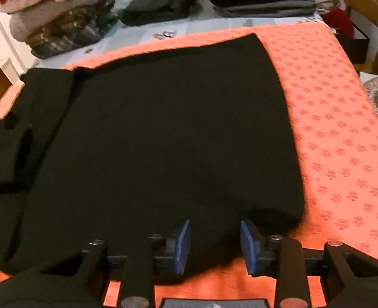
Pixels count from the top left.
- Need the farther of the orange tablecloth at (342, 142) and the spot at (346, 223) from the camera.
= orange tablecloth at (342, 142)
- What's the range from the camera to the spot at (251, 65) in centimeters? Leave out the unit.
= 39.5
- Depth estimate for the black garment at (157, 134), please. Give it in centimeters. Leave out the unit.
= 33.8
